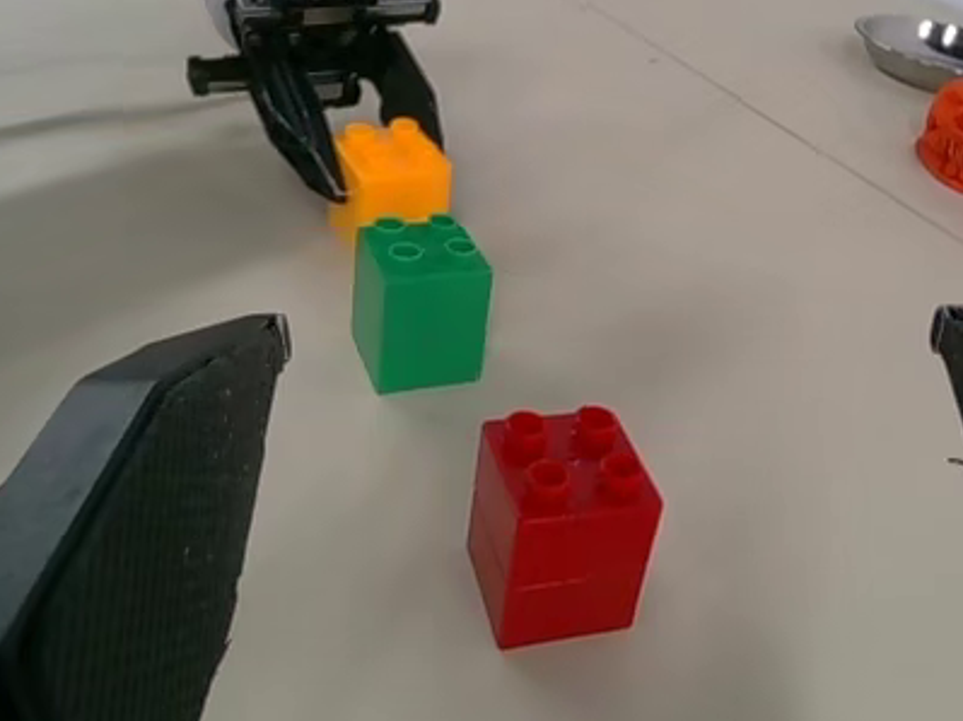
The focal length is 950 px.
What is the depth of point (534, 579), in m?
0.194
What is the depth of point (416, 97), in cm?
37.3
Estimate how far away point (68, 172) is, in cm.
35.5
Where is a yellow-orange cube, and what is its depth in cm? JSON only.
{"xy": [397, 167], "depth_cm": 31.7}
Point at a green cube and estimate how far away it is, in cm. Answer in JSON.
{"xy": [423, 276], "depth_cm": 25.9}
